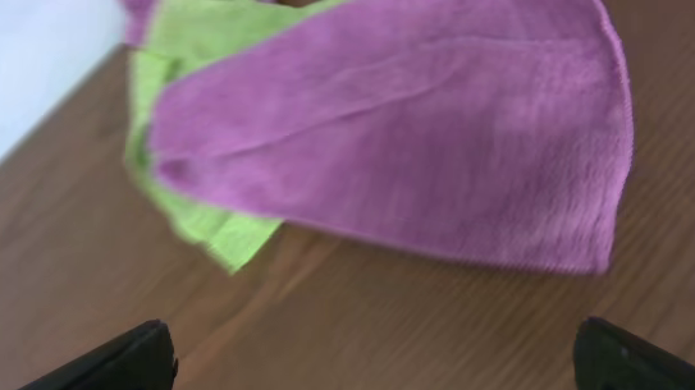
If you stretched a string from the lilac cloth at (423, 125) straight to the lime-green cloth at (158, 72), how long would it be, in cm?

23.4cm

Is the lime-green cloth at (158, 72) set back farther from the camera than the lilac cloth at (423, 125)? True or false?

True

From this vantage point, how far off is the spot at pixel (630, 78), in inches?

8.5in

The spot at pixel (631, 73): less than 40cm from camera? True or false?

True

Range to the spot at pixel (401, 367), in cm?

21.3cm

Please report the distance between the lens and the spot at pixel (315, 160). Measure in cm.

27.2cm

